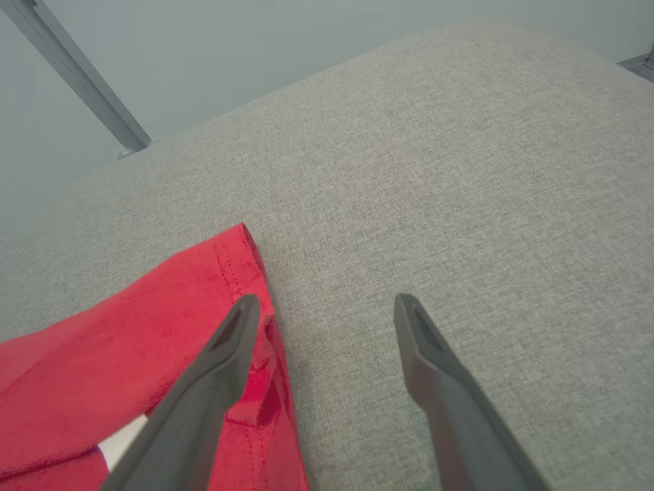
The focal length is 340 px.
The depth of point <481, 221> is 0.161 metres.
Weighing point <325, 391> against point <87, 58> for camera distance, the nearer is point <325, 391>.
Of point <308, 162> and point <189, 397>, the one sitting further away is point <308, 162>.
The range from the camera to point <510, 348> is 0.123 metres.
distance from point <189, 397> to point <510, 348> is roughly 0.112 metres
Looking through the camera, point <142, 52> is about 0.505 metres away.
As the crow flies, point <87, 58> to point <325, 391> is 0.606 metres.
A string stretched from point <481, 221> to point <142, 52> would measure 0.558 metres.
